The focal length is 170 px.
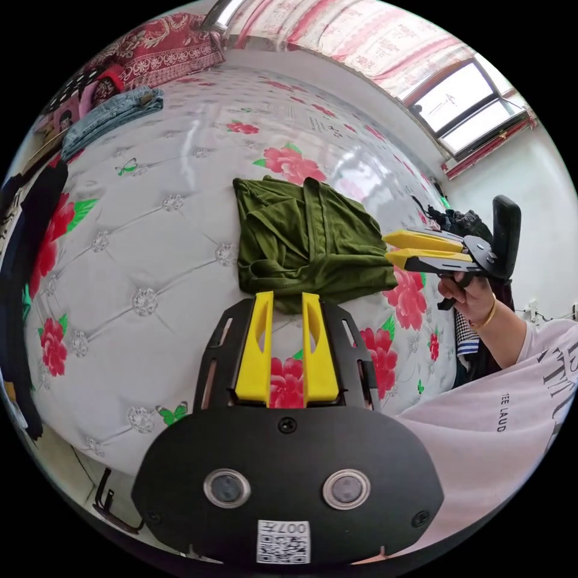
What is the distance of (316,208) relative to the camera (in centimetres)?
27.7

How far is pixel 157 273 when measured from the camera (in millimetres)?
170

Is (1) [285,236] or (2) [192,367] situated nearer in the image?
(2) [192,367]

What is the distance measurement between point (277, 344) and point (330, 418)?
0.168 meters

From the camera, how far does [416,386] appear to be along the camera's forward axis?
0.297m

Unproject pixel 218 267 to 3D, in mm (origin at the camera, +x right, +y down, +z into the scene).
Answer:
(-94, -34, 204)

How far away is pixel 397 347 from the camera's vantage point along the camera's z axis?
0.982ft

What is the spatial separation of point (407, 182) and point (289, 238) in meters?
0.995

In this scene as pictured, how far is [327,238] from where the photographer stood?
0.261 metres

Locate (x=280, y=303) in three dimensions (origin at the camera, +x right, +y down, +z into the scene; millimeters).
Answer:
(-15, 13, 212)

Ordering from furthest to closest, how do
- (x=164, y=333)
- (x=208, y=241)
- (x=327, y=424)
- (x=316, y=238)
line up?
(x=316, y=238), (x=208, y=241), (x=164, y=333), (x=327, y=424)

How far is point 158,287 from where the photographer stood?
0.547ft

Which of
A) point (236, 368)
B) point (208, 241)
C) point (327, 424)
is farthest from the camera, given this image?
point (208, 241)

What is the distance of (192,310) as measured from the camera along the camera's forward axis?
179 mm

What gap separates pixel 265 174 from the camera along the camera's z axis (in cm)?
27.9

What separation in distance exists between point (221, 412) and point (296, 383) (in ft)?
0.593

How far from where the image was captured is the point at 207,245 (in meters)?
0.204

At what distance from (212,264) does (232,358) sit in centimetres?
16.3

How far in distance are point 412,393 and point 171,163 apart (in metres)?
0.686

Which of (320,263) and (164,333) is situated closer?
(164,333)

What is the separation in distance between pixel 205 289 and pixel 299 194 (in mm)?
225

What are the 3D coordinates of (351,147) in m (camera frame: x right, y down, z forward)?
(0.242, -0.590, 0.510)

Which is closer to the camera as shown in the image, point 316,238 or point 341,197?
point 316,238
